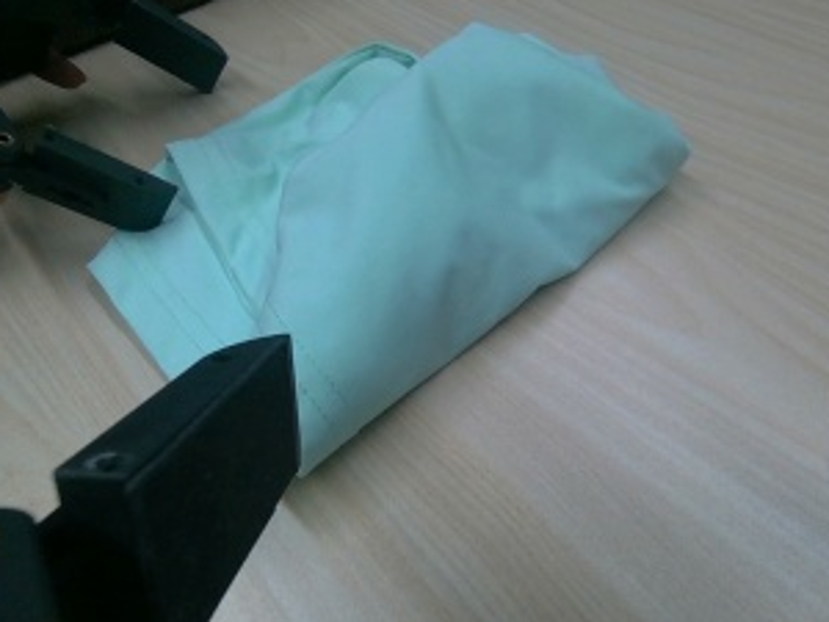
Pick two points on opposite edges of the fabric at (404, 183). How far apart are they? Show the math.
True size ≈ 15.9 cm
Edge pixels: (161, 367), (572, 58)
Size in the image = √((572 - 161)² + (367 - 58)²) = 514 px
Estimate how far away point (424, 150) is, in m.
0.169
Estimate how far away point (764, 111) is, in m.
0.243
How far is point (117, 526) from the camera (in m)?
0.057
